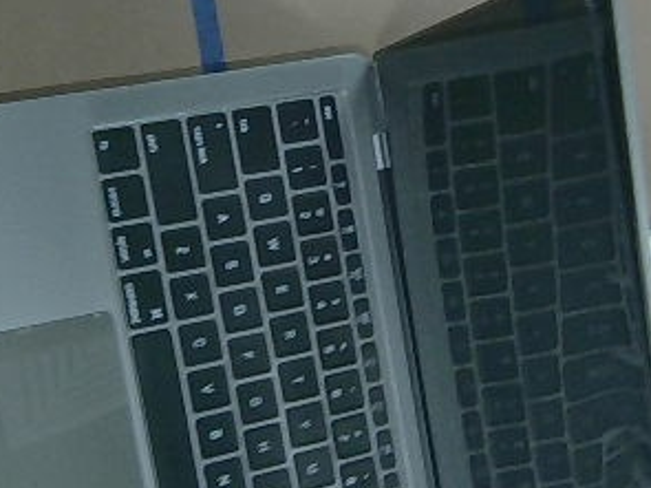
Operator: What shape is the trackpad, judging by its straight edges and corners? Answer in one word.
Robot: Rectangular
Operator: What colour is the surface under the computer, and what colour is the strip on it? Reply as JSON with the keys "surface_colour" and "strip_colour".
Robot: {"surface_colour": "brown", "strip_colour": "blue"}
Operator: The spot at (541, 398) to the laptop @ (261, 385), how far? Roughly is fine.
Robot: 5 inches
Operator: The laptop @ (261, 385) — depth? Roughly is fine.
Robot: 17 inches
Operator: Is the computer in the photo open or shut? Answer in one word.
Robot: Open
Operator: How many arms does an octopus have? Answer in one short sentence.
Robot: An octopus has eight arms.
Operator: Determine the additional camera distance of the spot at (166, 244) over the spot at (541, 314). Roughly is fine.
Robot: 4 inches
Operator: Please report the distance between the lens and the spot at (212, 418). Roughly is fine.
Robot: 16 inches
